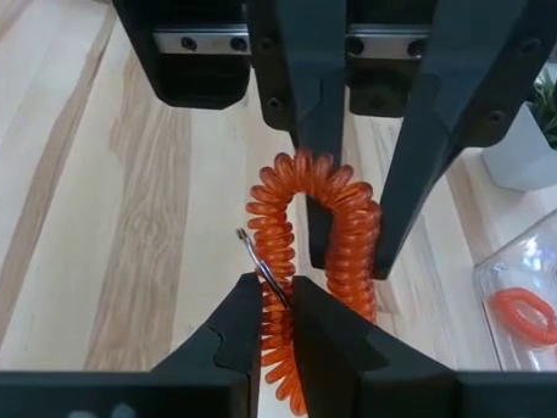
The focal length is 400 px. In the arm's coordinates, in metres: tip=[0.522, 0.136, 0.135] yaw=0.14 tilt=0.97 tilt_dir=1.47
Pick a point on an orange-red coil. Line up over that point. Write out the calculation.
Orange-red coil: at (538, 333)
Spot straight below the gripper: (276, 289)
Offset right in the image: about 0.306 m
Offset up in the image: about 0.056 m (as if seen from straight overhead; perspective puts the point's pixel below the landing spot)
Image right, in the arm's axes = (cos(yaw), sin(yaw)) = (cos(0.14), sin(0.14)) = (0.990, 0.140)
Image up, in the arm's axes = (-sin(yaw), cos(yaw)) = (-0.140, 0.990)
Move = offset right * image right + offset up * image up = 0.306 * (0.990, 0.140) + 0.056 * (-0.140, 0.990) = (0.295, 0.098) m
Target = tip + move = (0.522, 0.136) + (0.295, 0.098) = (0.817, 0.234) m
Distance to move = sqrt(0.295^2 + 0.098^2) = 0.311 m
Already lined up (within 0.02 m)? 0.311 >= 0.02, so no
